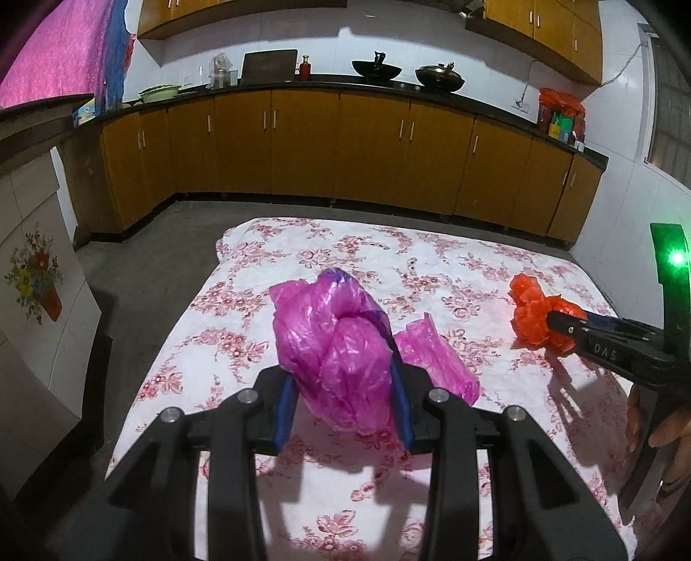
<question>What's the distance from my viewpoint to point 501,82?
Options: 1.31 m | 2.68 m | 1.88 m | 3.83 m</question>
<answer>1.31 m</answer>
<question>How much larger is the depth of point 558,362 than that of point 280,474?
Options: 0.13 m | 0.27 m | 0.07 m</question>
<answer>0.07 m</answer>
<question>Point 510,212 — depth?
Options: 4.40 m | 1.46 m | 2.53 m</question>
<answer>1.46 m</answer>
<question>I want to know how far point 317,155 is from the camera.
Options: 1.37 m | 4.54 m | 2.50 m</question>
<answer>1.37 m</answer>
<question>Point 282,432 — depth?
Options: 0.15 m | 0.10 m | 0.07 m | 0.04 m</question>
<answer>0.07 m</answer>
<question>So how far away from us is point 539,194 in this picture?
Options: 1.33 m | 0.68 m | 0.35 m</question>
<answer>1.33 m</answer>
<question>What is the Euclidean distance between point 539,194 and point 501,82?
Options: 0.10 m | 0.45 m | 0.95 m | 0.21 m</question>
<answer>0.95 m</answer>
